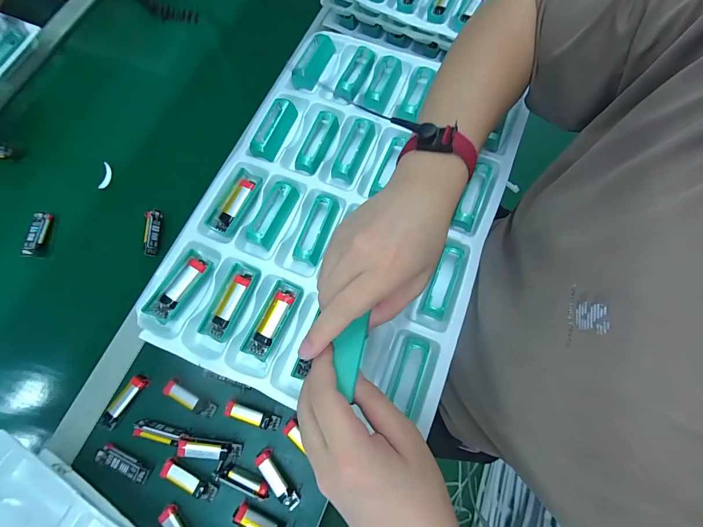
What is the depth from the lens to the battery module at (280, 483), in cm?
37.3
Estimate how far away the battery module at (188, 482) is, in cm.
37.6
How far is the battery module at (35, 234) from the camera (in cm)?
47.1
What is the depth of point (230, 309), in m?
0.338
